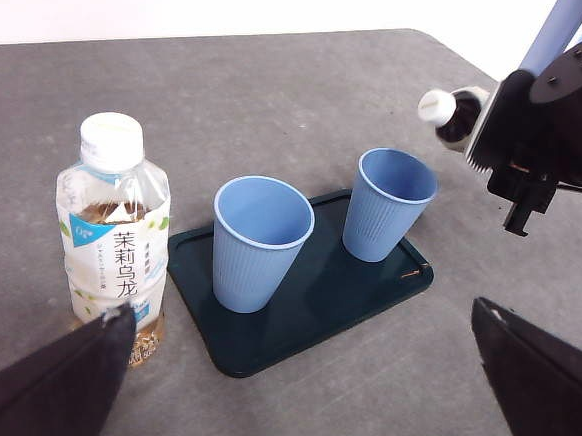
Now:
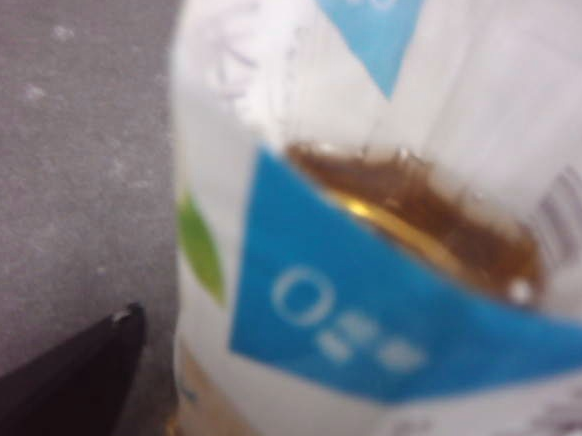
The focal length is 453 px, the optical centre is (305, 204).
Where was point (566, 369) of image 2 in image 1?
on the gripper
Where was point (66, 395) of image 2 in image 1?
on the gripper
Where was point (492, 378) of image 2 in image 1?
on the gripper
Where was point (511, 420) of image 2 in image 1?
on the gripper
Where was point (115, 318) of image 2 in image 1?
on the gripper
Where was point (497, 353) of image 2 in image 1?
on the gripper
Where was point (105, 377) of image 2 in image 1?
on the gripper
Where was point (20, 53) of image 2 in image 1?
out of view
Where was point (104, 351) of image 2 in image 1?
on the gripper
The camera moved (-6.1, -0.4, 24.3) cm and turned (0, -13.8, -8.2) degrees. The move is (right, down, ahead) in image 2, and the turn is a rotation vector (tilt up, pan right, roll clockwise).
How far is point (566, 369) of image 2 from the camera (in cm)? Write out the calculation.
Match in image 1: it moves with the camera, so can't triangulate
Depth by eye ~ 8.3 cm
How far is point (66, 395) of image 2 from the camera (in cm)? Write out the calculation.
Match in image 1: it moves with the camera, so can't triangulate
Depth by eye ~ 8.9 cm
